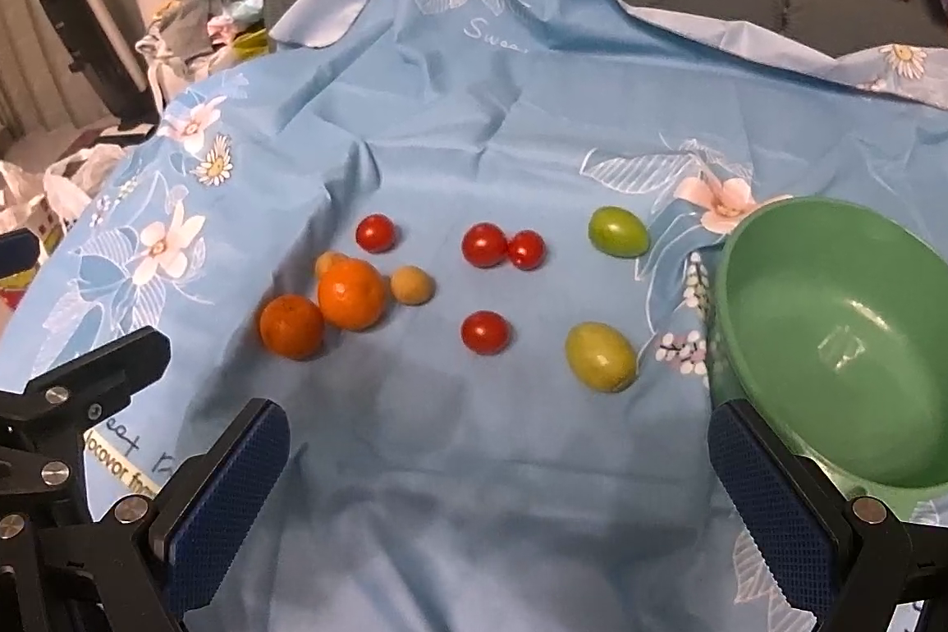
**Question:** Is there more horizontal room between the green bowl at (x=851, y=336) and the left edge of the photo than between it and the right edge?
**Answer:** Yes.

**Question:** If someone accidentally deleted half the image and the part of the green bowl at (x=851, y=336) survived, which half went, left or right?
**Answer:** Left.

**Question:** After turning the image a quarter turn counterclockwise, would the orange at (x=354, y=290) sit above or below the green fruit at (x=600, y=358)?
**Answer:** Below.

